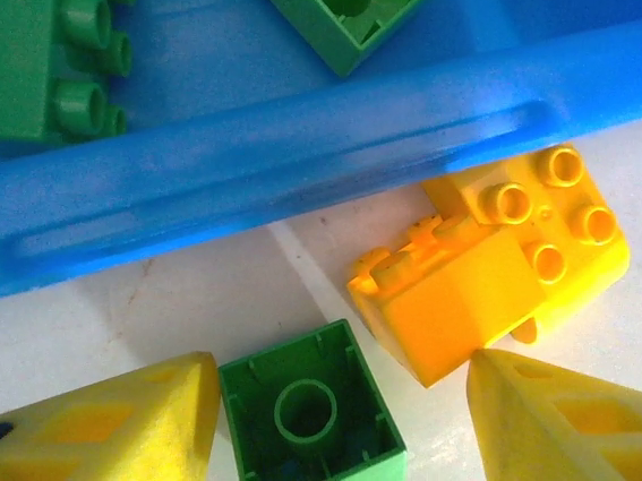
Query: Along the horizontal axis of the image, is the upside-down green lego located at column 313, row 413 left or right of the yellow-orange lego located at column 494, row 265?
Result: left
Query: Assuming the yellow-orange lego located at column 494, row 265 stays put, should the upside-down green lego located at column 313, row 413 be carried down or up in the picture to reach it?
Result: up
